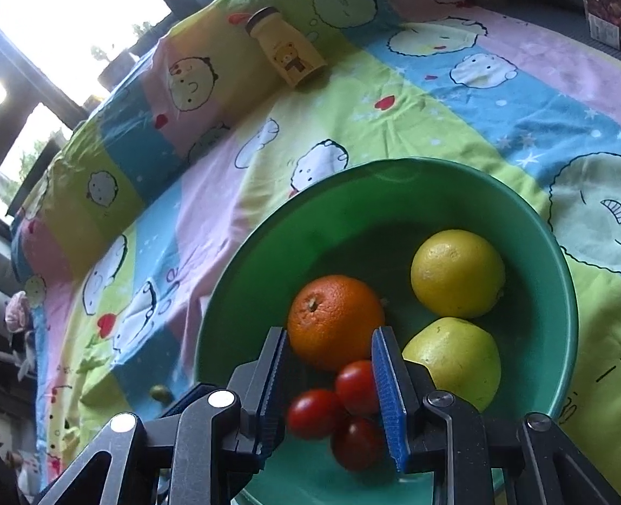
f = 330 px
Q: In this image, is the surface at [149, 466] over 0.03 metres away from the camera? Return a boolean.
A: true
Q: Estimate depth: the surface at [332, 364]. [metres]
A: I'd say 0.192 metres.
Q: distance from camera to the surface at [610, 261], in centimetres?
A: Close to 15.2 centimetres.
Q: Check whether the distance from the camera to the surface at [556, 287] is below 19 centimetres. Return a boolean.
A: true
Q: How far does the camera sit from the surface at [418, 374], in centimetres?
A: It's about 9.1 centimetres away.
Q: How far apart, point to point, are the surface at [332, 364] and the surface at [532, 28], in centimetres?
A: Around 51.1 centimetres.
